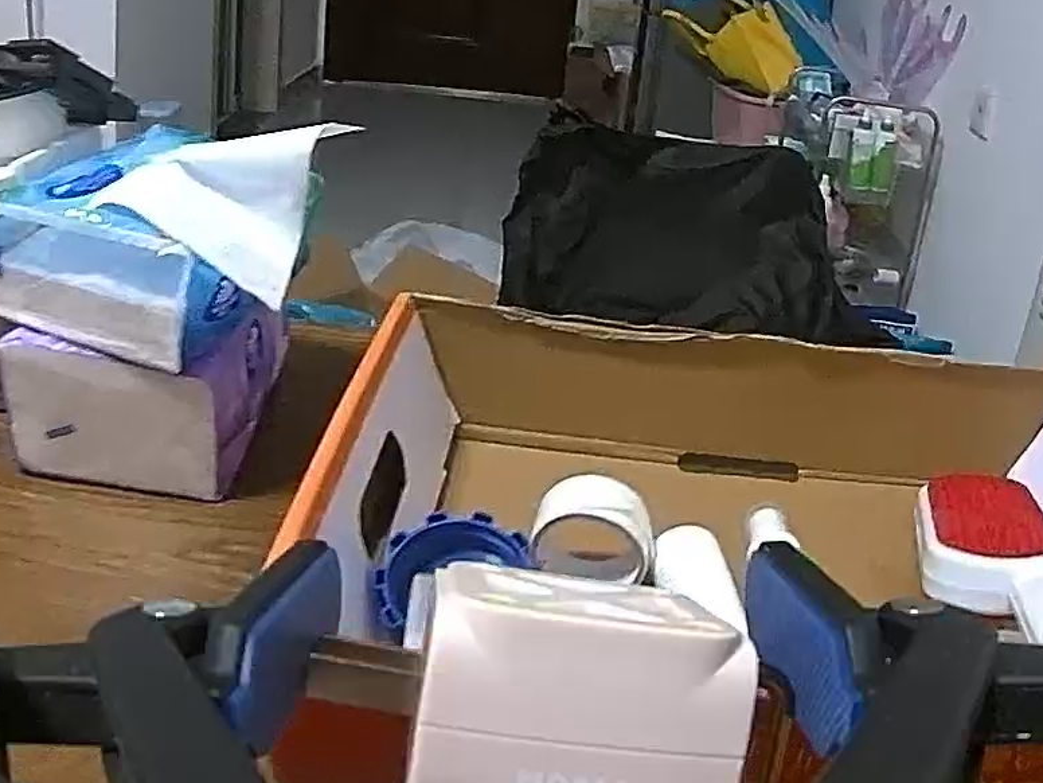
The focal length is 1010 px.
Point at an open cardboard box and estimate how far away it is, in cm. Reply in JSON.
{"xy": [769, 386], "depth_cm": 45.5}
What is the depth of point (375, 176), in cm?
335.5
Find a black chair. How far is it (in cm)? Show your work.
Location: (675, 238)
Opposite edges: (508, 210), (827, 243)
Apparent span = sqrt((827 - 508)^2 + (243 - 210)^2) = 321 px
True span ≈ 48.9 cm
Distance = focal length * true span / apparent span = 1010 * 48.9 / 321 = 153.9 cm
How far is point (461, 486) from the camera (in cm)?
43.4
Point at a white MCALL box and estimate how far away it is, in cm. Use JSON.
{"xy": [581, 696], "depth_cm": 10.8}
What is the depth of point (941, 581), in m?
0.327
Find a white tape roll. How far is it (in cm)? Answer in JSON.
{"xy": [594, 528], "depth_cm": 36.6}
